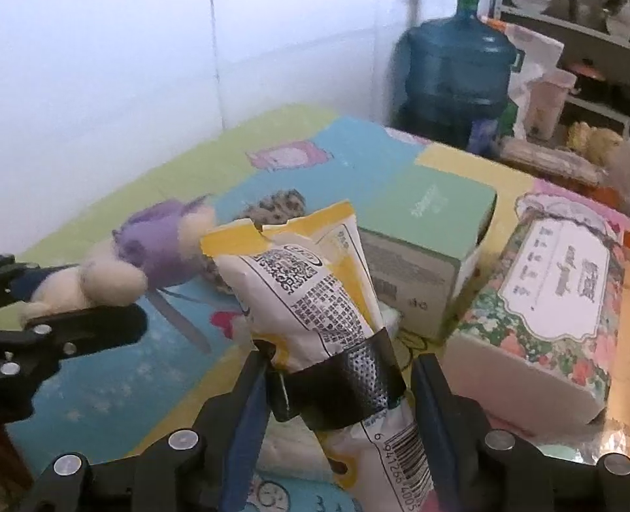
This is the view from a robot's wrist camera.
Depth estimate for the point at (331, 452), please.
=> 105 mm
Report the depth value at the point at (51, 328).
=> 126 mm
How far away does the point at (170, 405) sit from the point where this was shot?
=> 206 mm
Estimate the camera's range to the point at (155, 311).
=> 260 mm
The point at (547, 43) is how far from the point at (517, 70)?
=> 135 mm
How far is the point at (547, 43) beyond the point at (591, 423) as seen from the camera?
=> 778 mm
